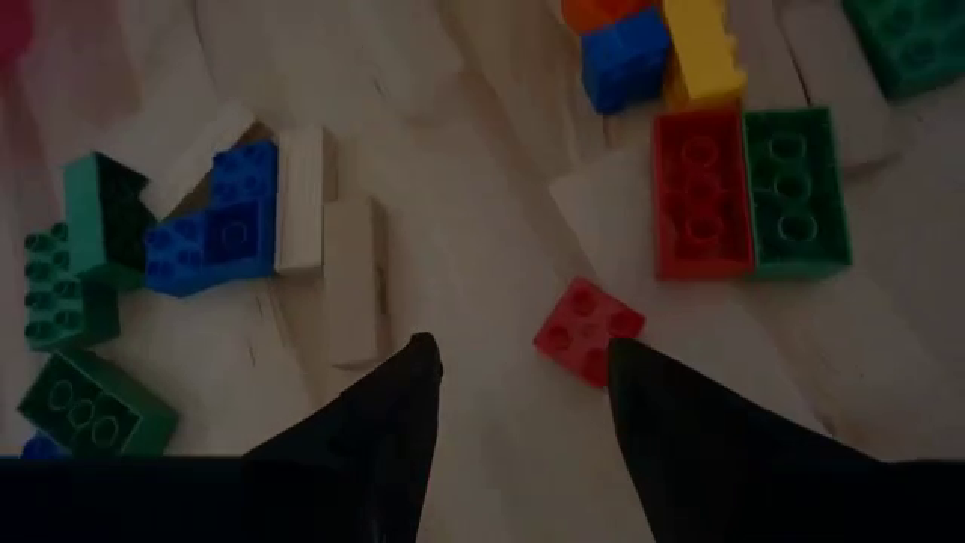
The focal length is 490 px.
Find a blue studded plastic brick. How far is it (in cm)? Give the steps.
Pixel: (246, 165)
Edges: (211, 178), (278, 167)
Size in the image = √((278 − 211)² + (178 − 167)²) = 68 px
Actual size ≈ 3.5 cm
Depth = focal length × actual size / size in the image = 490 × 3.5 / 68 = 25.2 cm
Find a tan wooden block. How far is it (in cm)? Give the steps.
Pixel: (306, 144)
Edges: (277, 199), (330, 201)
Size in the image = √((330 − 277)² + (201 − 199)²) = 53 px
Actual size ≈ 2.6 cm
Depth = focal length × actual size / size in the image = 490 × 2.6 / 53 = 24.0 cm
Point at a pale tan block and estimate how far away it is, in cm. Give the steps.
Pixel: (822, 38)
Edges: (808, 93), (867, 66)
Size in the image = √((867 − 808)² + (93 − 66)²) = 65 px
Actual size ≈ 2.5 cm
Depth = focal length × actual size / size in the image = 490 × 2.5 / 65 = 18.8 cm
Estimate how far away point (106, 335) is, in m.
0.245
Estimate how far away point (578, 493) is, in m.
0.188
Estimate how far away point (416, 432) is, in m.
0.081
